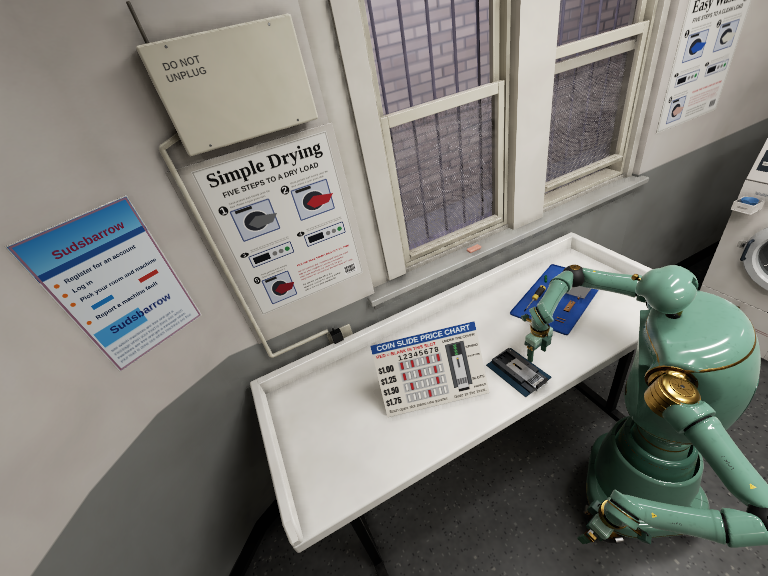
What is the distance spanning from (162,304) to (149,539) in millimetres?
896

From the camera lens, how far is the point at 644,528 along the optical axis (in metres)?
1.530

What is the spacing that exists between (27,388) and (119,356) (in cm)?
24.5

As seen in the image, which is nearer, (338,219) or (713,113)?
(338,219)

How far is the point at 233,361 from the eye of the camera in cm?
160.8

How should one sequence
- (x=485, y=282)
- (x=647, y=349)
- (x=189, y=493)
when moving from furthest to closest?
(x=485, y=282) → (x=189, y=493) → (x=647, y=349)

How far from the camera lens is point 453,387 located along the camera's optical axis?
1472mm

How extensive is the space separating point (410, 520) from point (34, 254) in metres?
1.950

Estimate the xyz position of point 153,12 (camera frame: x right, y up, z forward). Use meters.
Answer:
(-0.612, 0.732, 0.980)

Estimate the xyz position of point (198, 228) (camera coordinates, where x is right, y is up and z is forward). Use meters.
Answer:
(-0.644, 0.207, 1.281)

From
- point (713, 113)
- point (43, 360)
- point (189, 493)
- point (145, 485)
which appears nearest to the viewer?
point (43, 360)

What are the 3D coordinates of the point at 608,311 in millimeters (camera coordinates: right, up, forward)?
(1044, -109, 1716)

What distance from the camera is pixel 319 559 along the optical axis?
187.6 centimetres

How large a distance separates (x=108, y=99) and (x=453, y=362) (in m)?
1.393

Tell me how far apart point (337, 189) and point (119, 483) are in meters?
1.296

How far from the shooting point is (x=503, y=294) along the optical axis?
6.372ft

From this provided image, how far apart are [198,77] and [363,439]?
51.58 inches

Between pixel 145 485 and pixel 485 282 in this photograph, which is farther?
pixel 485 282

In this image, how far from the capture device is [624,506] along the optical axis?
94.1 centimetres

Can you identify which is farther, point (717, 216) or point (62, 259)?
point (717, 216)

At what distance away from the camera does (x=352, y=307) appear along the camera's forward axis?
68.95 inches

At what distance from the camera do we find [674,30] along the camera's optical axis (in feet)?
5.879

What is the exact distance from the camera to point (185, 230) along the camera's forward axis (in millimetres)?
1271
